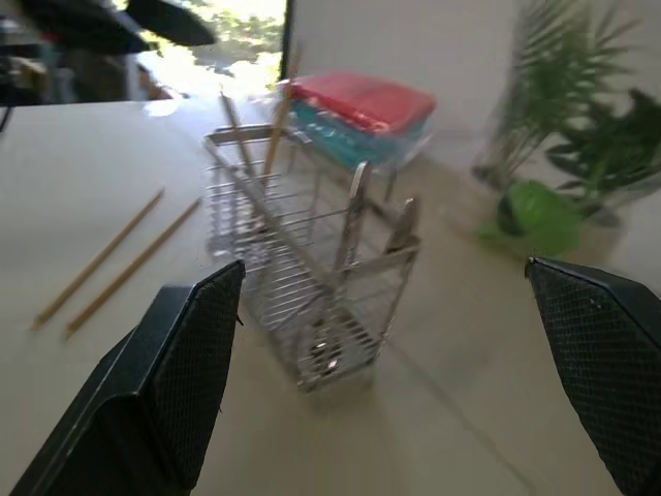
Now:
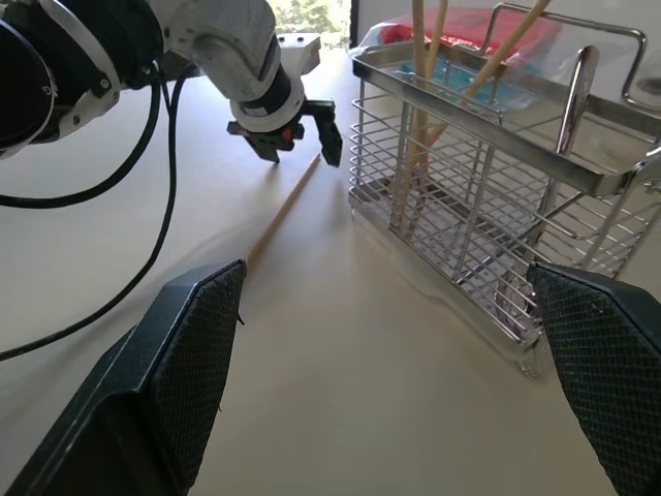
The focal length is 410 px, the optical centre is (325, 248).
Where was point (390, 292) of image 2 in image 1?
hidden
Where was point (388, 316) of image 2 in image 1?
hidden
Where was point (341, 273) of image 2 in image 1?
hidden
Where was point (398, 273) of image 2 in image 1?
hidden
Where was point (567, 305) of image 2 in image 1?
on the gripper
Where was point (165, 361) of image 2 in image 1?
on the gripper
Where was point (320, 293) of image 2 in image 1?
hidden
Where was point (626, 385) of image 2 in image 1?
on the gripper
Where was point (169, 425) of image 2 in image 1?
on the gripper
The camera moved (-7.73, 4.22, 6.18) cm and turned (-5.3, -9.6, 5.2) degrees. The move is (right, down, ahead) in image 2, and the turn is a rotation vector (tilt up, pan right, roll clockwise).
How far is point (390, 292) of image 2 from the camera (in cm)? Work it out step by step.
In image 1: hidden, so can't triangulate
Depth: about 30.6 cm
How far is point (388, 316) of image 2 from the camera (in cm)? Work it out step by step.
In image 1: hidden, so can't triangulate
Depth: about 28.8 cm
